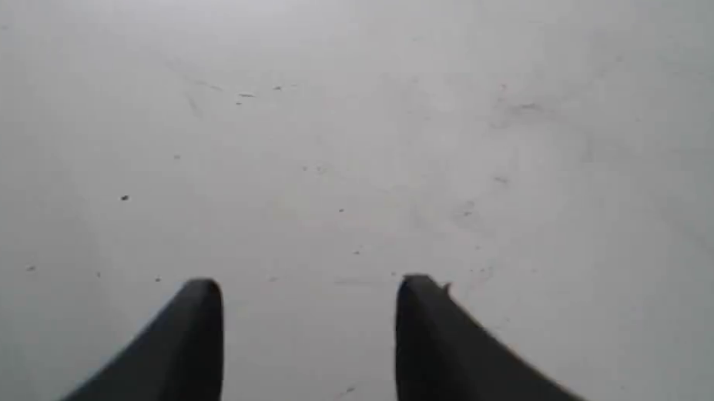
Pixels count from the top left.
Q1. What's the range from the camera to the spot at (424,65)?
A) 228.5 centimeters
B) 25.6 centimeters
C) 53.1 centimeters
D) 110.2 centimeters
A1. B)

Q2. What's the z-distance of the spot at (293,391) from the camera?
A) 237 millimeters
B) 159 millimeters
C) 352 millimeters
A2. A)

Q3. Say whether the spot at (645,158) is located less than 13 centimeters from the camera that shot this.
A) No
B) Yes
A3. A)

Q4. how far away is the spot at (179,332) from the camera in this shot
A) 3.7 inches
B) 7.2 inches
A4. A)

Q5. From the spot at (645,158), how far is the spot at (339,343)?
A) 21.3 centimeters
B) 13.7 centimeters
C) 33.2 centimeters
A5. B)

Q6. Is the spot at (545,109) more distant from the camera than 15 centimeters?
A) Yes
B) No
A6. A)

